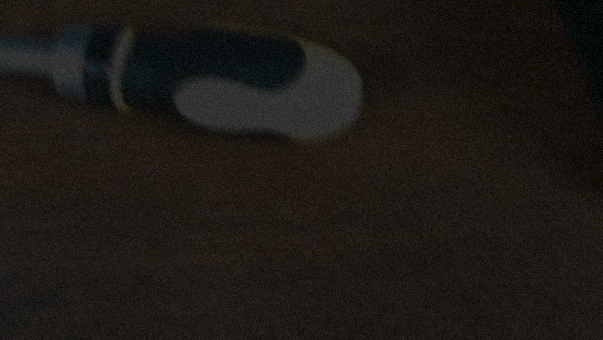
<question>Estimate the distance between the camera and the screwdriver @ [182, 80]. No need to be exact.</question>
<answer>It's 199 mm away.</answer>
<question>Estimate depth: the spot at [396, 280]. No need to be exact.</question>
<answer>The camera is 206 mm from the spot at [396, 280].</answer>
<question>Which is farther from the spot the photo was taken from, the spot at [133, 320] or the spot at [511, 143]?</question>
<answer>The spot at [511, 143].</answer>
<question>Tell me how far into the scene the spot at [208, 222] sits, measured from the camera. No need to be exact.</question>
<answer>Estimated at 210 mm.</answer>
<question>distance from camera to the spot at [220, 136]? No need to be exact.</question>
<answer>Estimated at 222 mm.</answer>
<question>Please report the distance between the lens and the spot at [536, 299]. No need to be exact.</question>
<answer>The camera is 206 mm from the spot at [536, 299].</answer>
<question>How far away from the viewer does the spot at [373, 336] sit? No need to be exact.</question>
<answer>Estimated at 198 mm.</answer>
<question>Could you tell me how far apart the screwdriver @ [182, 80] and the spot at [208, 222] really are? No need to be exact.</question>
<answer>Roughly 40 mm in a straight line.</answer>
